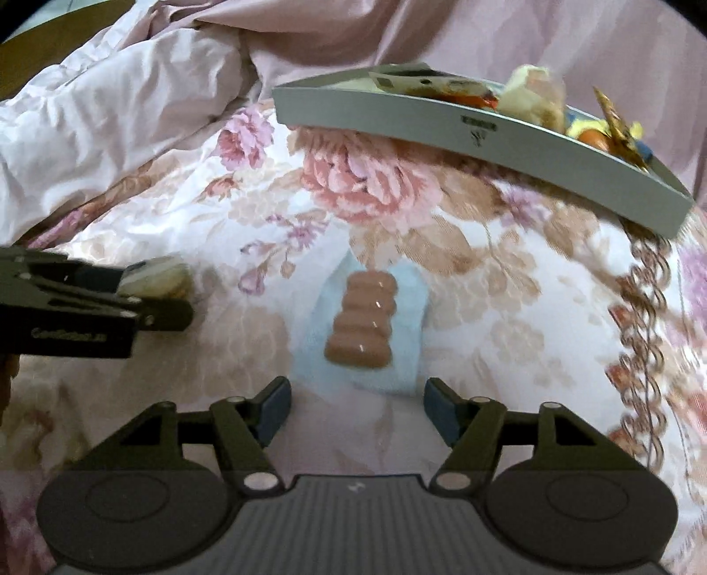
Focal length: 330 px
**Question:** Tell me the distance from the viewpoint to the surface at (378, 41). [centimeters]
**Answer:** 38.1 centimeters.

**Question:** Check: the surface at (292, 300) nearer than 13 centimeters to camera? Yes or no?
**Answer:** No.

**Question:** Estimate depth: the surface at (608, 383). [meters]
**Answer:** 0.152 meters.

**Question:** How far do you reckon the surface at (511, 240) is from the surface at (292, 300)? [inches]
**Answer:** 6.6 inches.

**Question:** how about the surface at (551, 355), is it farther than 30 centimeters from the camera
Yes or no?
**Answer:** No.

